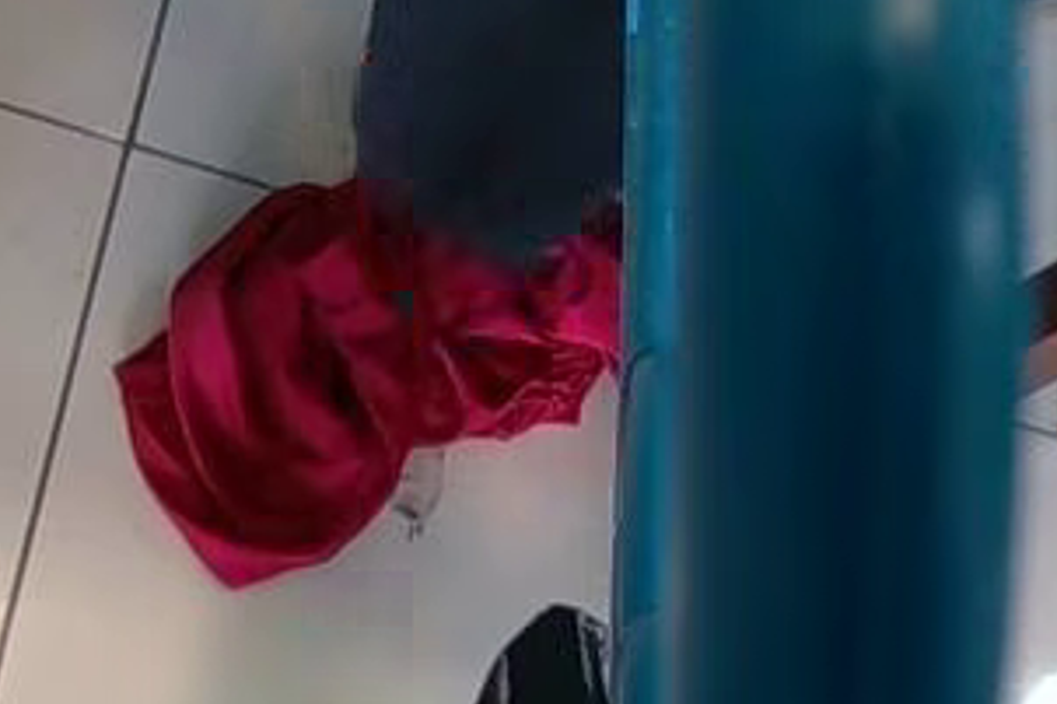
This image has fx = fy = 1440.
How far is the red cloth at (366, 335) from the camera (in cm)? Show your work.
Physical span ~ 16.2 cm
Opposite edges: (287, 191), (425, 442)
Apparent span = sqrt((425 - 287)**2 + (442 - 191)**2) = 286 px
Depth = focal length * physical span / apparent span = 1440 * 16.2 / 286 = 81.6 cm
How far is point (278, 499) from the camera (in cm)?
75.4
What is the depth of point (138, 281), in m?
0.776
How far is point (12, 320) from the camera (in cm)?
74.1
